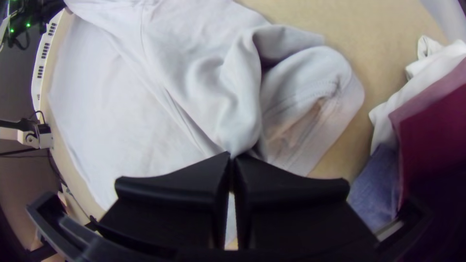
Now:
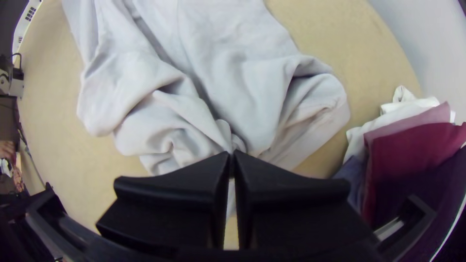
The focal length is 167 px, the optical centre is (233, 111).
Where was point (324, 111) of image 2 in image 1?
[325, 99]
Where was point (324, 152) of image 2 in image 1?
[343, 146]
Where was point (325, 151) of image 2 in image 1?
[346, 144]
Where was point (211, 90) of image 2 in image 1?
[185, 110]
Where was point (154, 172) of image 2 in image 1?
hidden
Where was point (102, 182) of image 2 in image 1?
hidden
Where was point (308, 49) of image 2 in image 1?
[293, 24]
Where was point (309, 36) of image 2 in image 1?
[290, 8]
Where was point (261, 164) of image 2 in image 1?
on the gripper
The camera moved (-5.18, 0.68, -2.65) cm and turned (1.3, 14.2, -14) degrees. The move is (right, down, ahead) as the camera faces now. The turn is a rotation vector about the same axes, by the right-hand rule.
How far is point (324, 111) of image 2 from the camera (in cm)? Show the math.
Match in image 1: (325, 99)
Lens distortion: too large to triangulate
Depth by eye ≈ 13.9 cm
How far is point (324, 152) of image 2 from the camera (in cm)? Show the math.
Match in image 1: (343, 146)
Lens distortion: too large to triangulate
Depth by eye ≈ 17.9 cm
